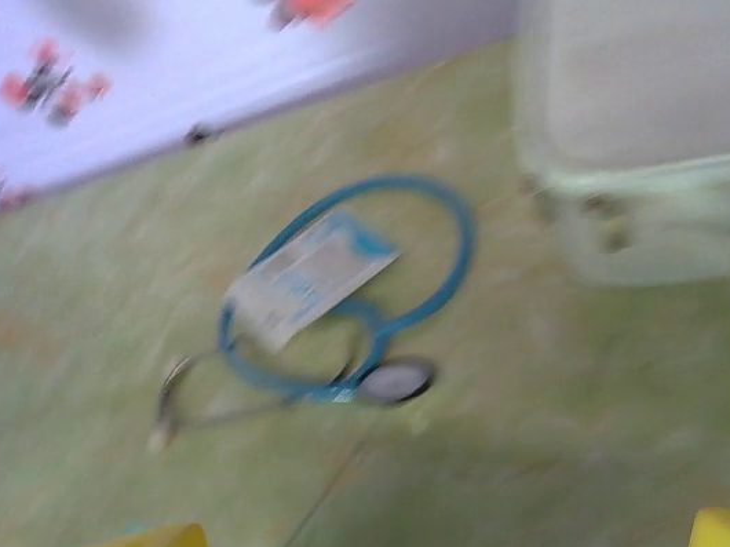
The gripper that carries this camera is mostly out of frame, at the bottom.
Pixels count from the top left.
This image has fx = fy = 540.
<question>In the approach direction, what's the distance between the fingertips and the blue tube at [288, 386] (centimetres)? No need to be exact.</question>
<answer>Estimated 24 cm.</answer>
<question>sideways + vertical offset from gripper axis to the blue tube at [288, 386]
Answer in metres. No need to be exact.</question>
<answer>Move 0.10 m left and 0.11 m down.</answer>
